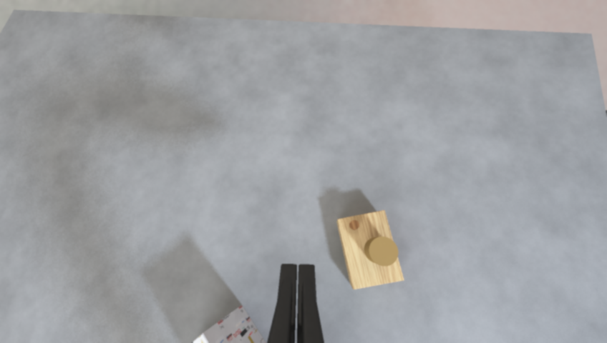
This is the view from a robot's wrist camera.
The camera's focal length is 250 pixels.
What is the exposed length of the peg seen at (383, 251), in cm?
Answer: 3.6 centimeters
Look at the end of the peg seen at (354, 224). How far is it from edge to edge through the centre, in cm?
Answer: 1.1 centimeters
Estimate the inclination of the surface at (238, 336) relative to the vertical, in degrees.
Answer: 0°
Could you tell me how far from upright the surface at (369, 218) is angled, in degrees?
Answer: 90°
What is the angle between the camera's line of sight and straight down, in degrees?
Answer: 17°
